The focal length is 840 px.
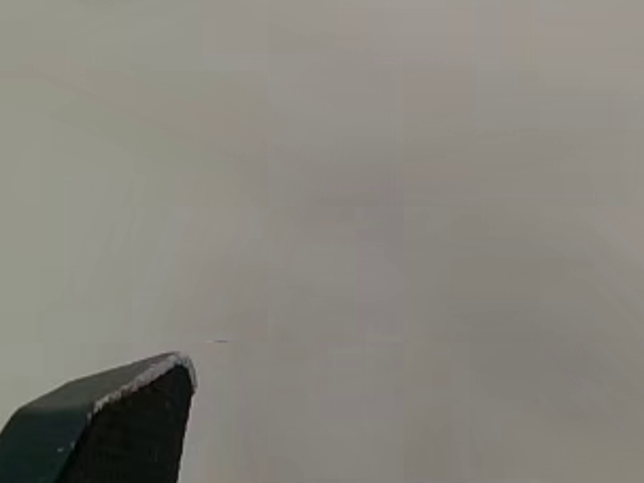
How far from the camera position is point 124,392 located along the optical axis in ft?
0.270

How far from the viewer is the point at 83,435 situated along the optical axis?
72mm

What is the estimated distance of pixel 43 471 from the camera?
0.222ft

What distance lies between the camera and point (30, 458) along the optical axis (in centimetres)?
6.9
